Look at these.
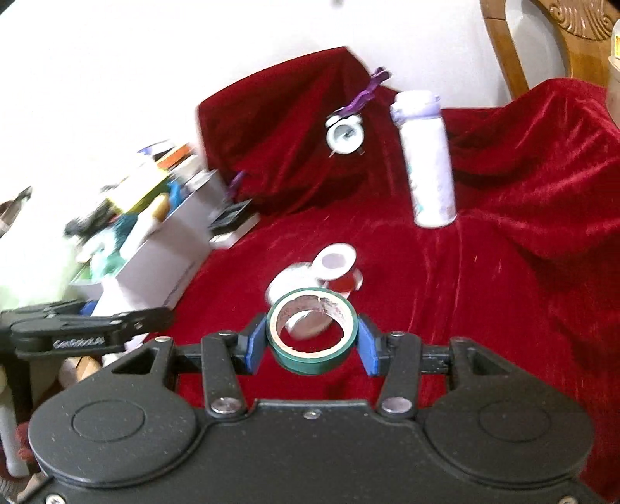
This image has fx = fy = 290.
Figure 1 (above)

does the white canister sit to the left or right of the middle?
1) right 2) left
1
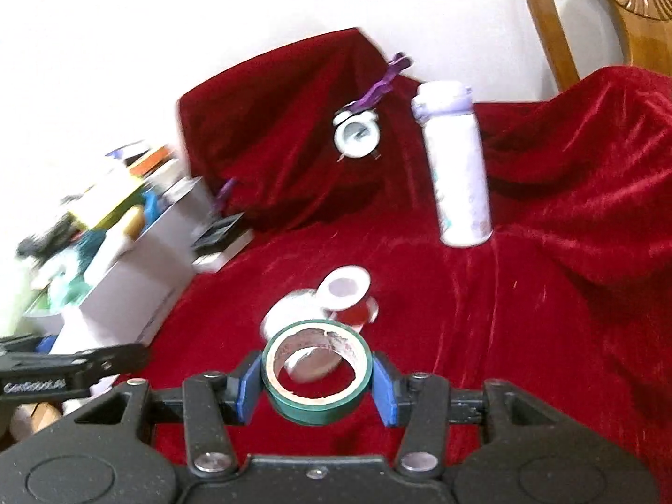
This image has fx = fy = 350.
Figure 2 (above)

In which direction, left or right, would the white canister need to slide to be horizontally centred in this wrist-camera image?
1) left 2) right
1
